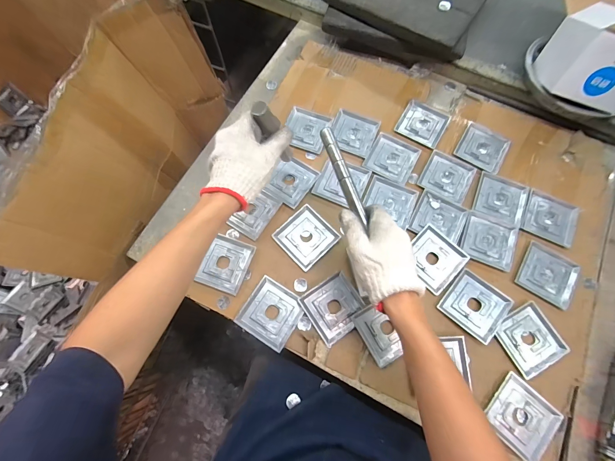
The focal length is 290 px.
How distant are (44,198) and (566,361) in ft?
2.829

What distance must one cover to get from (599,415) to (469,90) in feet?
2.057

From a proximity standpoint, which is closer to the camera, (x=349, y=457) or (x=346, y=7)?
(x=349, y=457)

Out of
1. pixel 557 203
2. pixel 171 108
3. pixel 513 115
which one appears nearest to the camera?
pixel 557 203

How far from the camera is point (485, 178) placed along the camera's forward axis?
1.860ft

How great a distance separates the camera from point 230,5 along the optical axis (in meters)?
1.407

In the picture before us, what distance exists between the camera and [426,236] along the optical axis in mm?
517

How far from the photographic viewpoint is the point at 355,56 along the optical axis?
0.665m

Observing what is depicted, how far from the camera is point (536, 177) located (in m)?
0.578

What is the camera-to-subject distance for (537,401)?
43.6cm

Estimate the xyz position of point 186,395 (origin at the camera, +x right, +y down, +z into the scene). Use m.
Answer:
(-0.440, 0.602, 1.062)

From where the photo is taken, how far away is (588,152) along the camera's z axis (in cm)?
59.6

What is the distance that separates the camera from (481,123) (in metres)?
0.615

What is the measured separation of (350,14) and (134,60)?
452 millimetres

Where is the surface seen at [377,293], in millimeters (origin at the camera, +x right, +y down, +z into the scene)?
(83, 74, 342)

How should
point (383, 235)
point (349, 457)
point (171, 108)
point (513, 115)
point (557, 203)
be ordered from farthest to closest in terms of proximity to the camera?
point (171, 108), point (513, 115), point (557, 203), point (349, 457), point (383, 235)

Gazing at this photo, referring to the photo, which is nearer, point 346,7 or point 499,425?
point 499,425

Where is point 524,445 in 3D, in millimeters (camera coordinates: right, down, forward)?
(314, 310, 421)

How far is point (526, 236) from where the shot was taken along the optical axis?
1.721ft

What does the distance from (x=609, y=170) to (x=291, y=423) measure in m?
0.777

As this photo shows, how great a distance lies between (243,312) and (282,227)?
6.30 inches

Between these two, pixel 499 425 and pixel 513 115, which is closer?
pixel 499 425

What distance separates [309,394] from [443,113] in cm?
61.0
